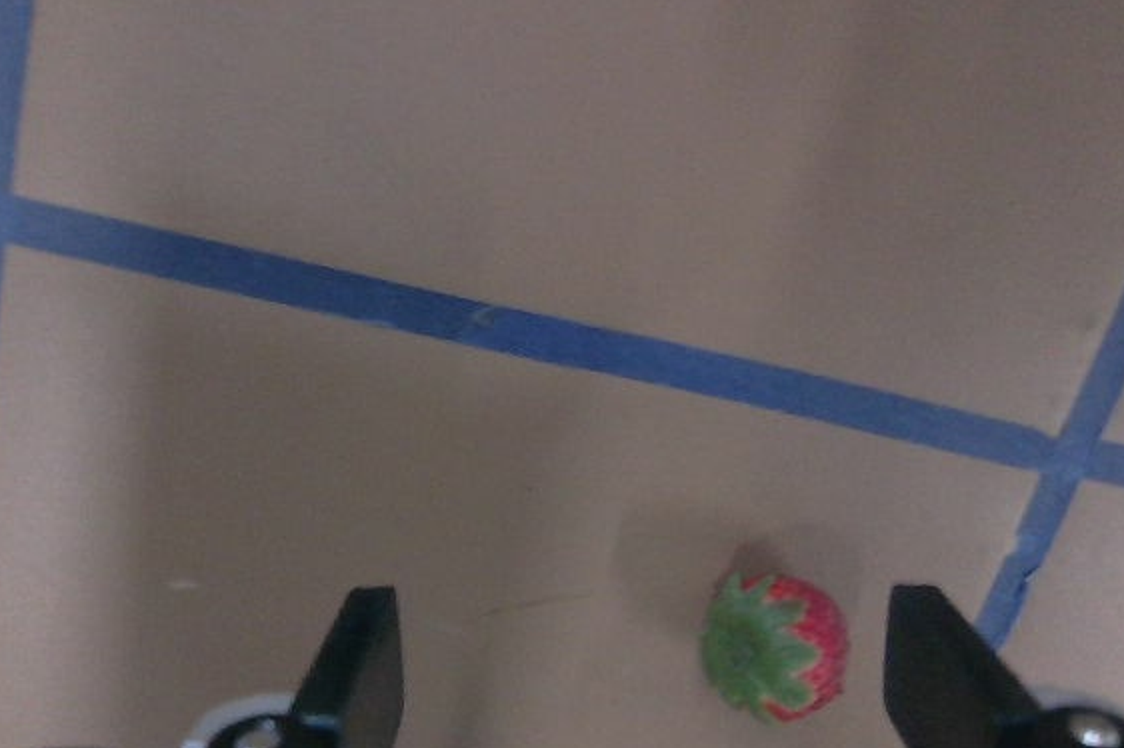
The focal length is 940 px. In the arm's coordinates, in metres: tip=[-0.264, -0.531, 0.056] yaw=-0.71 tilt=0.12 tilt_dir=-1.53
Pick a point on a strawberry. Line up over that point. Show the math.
Strawberry: pixel (773, 649)
Spot straight below the gripper: (611, 508)
Gap right in the picture ≈ 0.030 m
Gap up in the picture ≈ -0.021 m
Picture right, in the arm's axes = (cos(yaw), sin(yaw)) = (cos(-0.71), sin(-0.71)) = (0.758, -0.652)
Picture up, in the arm's axes = (-sin(yaw), cos(yaw)) = (0.652, 0.758)
Move = gap right × picture right + gap up × picture up = 0.030 × (0.758, -0.652) + (-0.021) × (0.652, 0.758) = (0.009, -0.035) m
Target = tip + move = (-0.264, -0.531) + (0.009, -0.035) = (-0.255, -0.566) m
Distance to move = √(0.009² + (-0.035)²) = 0.036 m
Lined up before the move (within 0.02 m)? 0.036 ≥ 0.02, so no
